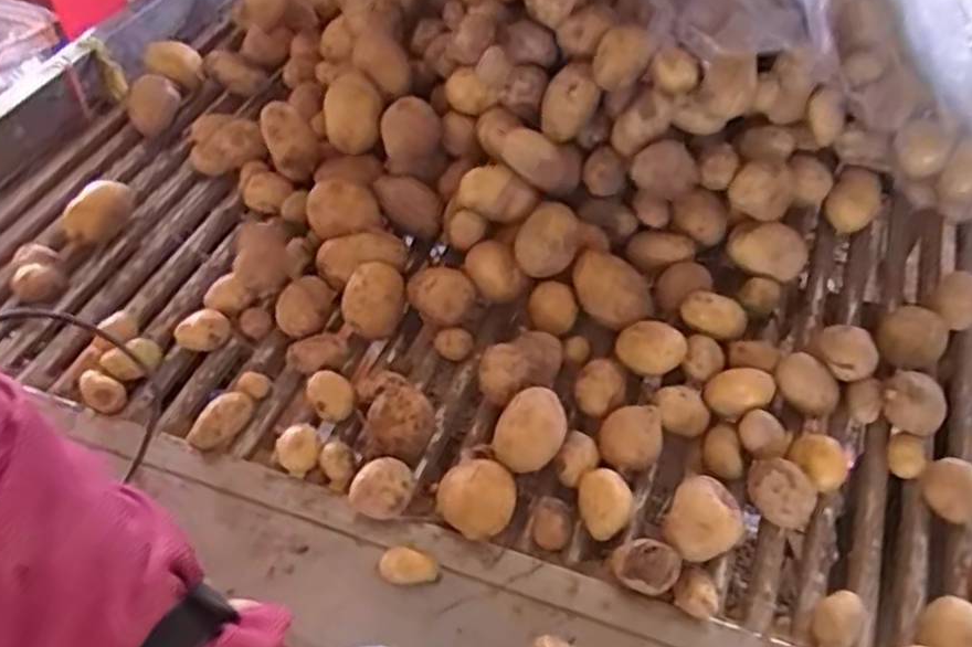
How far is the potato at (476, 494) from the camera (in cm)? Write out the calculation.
Edges: (476, 458), (476, 541)
Real size ≈ 5.5 cm
Size in pixels = 541 − 458 = 83 px
Focal length ≈ 760 px
Distance = focal length × real size / size in pixels = 760 × 5.5 / 83 = 50.4 cm
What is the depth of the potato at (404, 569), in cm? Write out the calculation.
Edges: (377, 566), (438, 566)
Real size ≈ 3.9 cm
Size in pixels = 438 − 377 = 61 px
Distance = focal length × real size / size in pixels = 760 × 3.9 / 61 = 48.6 cm
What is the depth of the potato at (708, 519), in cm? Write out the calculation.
Edges: (701, 474), (701, 564)
Real size ≈ 5.8 cm
Size in pixels = 564 − 474 = 90 px
Distance = focal length × real size / size in pixels = 760 × 5.8 / 90 = 49.0 cm
